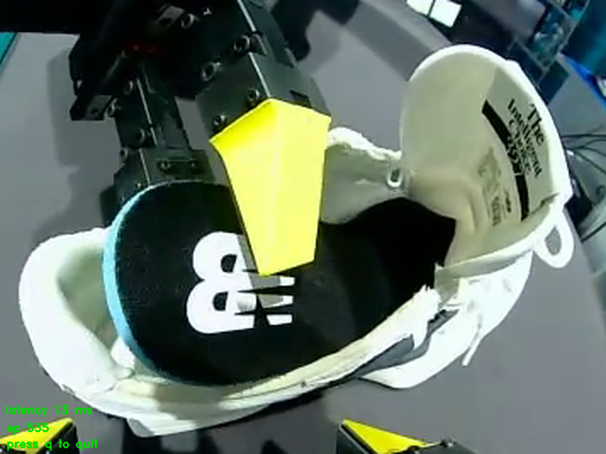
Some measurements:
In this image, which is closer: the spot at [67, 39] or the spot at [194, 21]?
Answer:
The spot at [194, 21].
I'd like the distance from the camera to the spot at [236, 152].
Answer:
8.8 centimetres.
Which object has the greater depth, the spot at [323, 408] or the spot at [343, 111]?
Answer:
The spot at [343, 111].
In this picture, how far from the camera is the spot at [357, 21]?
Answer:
42.5 centimetres.
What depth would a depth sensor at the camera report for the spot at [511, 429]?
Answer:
19.7 centimetres.
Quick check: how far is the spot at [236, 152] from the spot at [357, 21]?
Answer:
43.7 centimetres.
